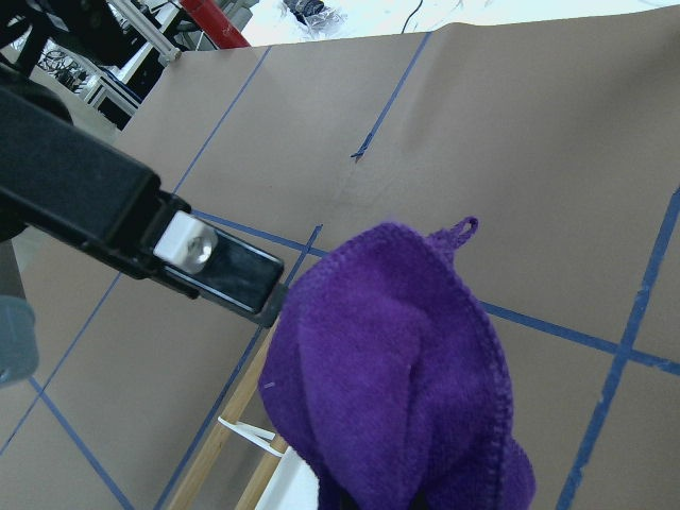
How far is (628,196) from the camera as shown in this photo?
47.8cm

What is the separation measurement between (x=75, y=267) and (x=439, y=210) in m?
0.800

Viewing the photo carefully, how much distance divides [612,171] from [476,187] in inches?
5.57

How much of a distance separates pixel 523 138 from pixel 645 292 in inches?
9.10

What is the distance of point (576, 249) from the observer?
480 millimetres

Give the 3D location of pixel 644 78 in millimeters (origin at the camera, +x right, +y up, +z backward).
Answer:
(328, 190, -529)

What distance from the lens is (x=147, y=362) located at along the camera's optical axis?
74.7cm

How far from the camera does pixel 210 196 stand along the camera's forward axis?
877mm

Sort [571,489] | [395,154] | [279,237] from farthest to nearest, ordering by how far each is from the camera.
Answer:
[279,237] → [395,154] → [571,489]

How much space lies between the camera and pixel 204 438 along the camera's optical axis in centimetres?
61.7

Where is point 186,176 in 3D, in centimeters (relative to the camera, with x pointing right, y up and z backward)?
(-30.2, 14.9, -95.8)

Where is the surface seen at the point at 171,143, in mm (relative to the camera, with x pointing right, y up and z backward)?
(-366, 236, -1061)

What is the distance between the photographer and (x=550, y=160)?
543 millimetres

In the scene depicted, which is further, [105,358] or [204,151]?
[204,151]

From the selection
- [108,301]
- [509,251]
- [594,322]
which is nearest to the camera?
[594,322]

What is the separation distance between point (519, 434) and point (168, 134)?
95.6 cm

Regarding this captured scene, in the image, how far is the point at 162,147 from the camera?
1081 mm

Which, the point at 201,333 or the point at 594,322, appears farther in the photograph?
the point at 201,333

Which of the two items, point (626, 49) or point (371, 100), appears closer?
point (626, 49)

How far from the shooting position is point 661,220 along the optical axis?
0.451 m

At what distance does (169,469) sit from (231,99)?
71.3 cm

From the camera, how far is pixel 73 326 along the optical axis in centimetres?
91.2

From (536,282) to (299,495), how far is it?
325 millimetres
